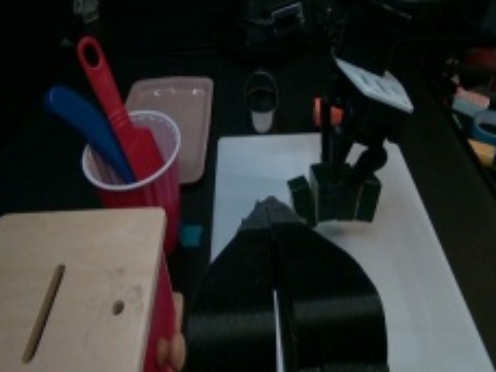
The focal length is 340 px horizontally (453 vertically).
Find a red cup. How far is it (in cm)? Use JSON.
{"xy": [162, 188], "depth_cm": 29.0}
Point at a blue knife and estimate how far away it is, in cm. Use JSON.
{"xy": [62, 101], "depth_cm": 27.3}
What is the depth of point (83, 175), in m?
0.44
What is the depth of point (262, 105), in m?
0.46
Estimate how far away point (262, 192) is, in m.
0.40
